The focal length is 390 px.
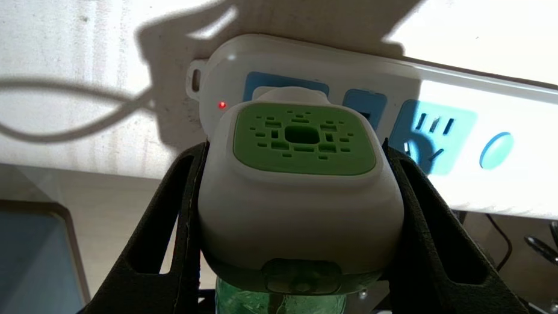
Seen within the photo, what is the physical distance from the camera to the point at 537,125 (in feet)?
0.564

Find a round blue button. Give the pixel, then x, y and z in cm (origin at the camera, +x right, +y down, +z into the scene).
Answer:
(495,150), at (9.6, -0.3, 17.8)

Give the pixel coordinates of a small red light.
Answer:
(221, 104)

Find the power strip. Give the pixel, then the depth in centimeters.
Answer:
(475, 136), 17.4 centimeters

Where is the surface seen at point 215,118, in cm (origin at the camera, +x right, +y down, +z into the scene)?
(-2.8, -1.7, 17.0)

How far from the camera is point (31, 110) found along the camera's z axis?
197 millimetres

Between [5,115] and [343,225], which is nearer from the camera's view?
[343,225]

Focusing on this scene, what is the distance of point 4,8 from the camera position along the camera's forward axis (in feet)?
0.551

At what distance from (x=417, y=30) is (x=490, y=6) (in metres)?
0.030

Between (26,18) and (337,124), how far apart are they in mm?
156

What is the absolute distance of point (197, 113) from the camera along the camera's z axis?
0.200 metres

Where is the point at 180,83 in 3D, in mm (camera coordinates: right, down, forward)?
(-48, -36, 190)

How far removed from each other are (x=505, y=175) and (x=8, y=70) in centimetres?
24.1

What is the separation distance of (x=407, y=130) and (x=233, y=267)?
11.5 centimetres

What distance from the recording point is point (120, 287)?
7.0cm

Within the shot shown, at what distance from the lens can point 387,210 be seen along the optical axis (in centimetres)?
8.5

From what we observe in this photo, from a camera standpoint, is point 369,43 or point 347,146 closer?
point 347,146

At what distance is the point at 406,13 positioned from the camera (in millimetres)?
172

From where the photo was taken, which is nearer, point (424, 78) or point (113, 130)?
point (424, 78)

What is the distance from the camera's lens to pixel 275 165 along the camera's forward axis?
0.280ft
